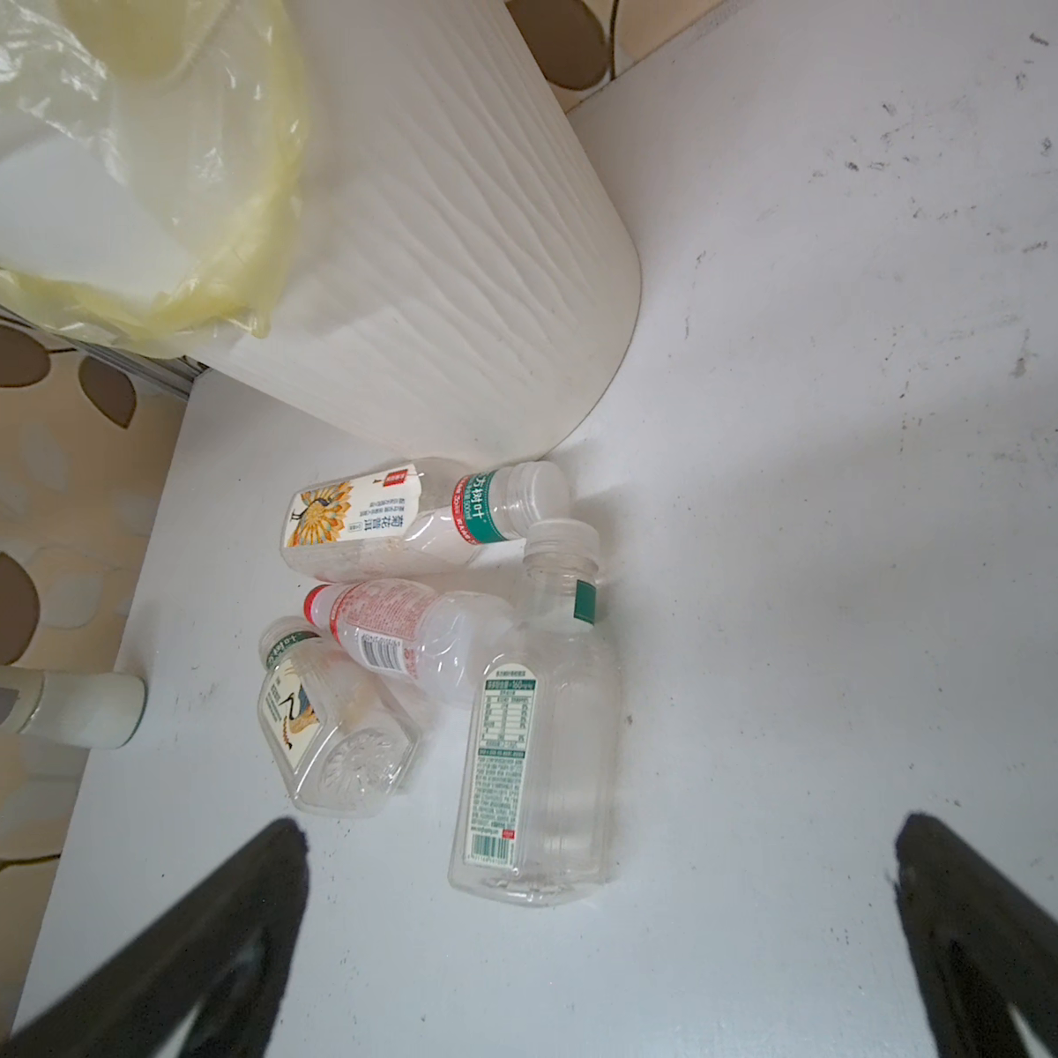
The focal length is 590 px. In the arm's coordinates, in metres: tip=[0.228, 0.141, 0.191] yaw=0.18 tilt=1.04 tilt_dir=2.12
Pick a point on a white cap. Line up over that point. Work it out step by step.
White cap: at (562, 534)
Going straight down, the gripper lands at: (839, 837)
Error right in the image ≈ -0.104 m
Error up in the image ≈ 0.131 m
Image right, in the arm's axes = (cos(yaw), sin(yaw)) = (cos(0.18), sin(0.18)) = (0.984, 0.179)
Image up, in the arm's axes = (-sin(yaw), cos(yaw)) = (-0.179, 0.984)
Move = error right × image right + error up × image up = -0.104 × (0.984, 0.179) + 0.131 × (-0.179, 0.984) = (-0.126, 0.110) m
Goal = tip + move = (0.228, 0.141) + (-0.126, 0.110) = (0.102, 0.251) m
Distance to move = √((-0.126)² + 0.110²) = 0.167 m
Lined up before moving (within 0.02 m)? 0.167 ≥ 0.02, so no
